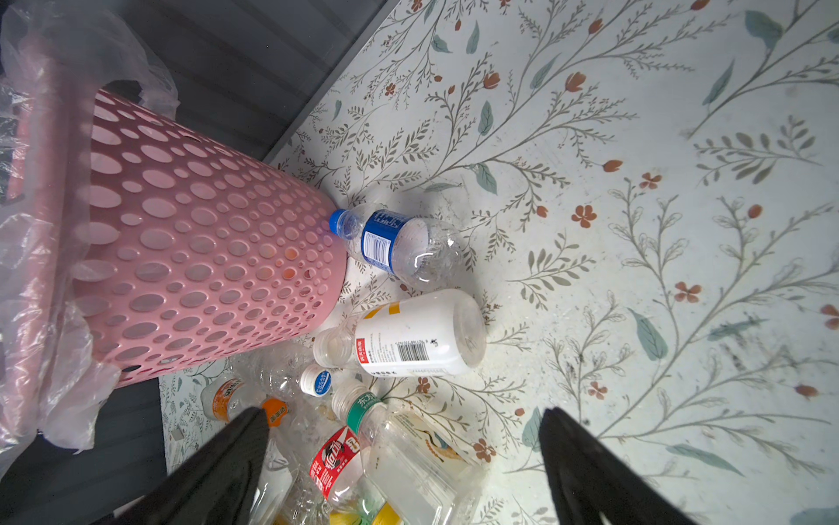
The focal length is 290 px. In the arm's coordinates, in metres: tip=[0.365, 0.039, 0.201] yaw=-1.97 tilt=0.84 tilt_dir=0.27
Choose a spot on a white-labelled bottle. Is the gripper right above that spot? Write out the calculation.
White-labelled bottle: at (424, 334)
Going straight down, the gripper lands at: (528, 349)
Error right in the image ≈ -0.061 m
Error up in the image ≈ 0.014 m
Image right, in the arm's axes = (cos(yaw), sin(yaw)) = (cos(-1.97), sin(-1.97)) = (-0.389, -0.921)
Image up, in the arm's axes = (-sin(yaw), cos(yaw)) = (0.921, -0.389)
Move = error right × image right + error up × image up = -0.061 × (-0.389, -0.921) + 0.014 × (0.921, -0.389) = (0.037, 0.051) m
New position = tip + move = (0.365, 0.039) + (0.037, 0.051) = (0.402, 0.090) m
Length of the move = √(0.037² + 0.051²) = 0.063 m
Lined up (within 0.02 m)? 0.063 ≥ 0.02, so no
